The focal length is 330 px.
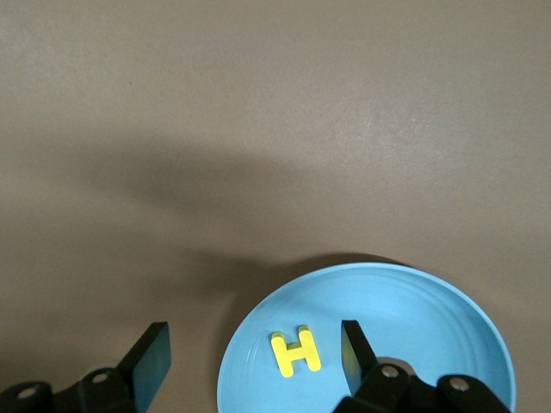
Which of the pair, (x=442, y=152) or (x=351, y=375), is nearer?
(x=351, y=375)

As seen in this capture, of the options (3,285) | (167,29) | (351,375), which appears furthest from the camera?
(3,285)

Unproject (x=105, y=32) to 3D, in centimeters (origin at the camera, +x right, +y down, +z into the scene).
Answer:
(-10.8, -11.1, 20.8)

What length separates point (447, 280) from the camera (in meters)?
0.227

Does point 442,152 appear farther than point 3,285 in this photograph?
No

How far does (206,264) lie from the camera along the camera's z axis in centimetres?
23.1

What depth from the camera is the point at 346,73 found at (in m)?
0.207

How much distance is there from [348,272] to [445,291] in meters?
0.062

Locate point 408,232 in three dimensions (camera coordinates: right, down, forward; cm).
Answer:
(8.8, 1.7, 22.2)

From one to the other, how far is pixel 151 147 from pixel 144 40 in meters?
0.066

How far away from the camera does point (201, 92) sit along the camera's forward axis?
8.34 inches

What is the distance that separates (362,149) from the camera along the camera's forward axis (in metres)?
0.214

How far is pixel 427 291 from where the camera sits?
0.724 ft

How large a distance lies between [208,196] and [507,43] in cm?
20.8

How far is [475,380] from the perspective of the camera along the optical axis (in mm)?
99

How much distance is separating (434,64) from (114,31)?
0.201 meters

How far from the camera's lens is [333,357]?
23.8 cm
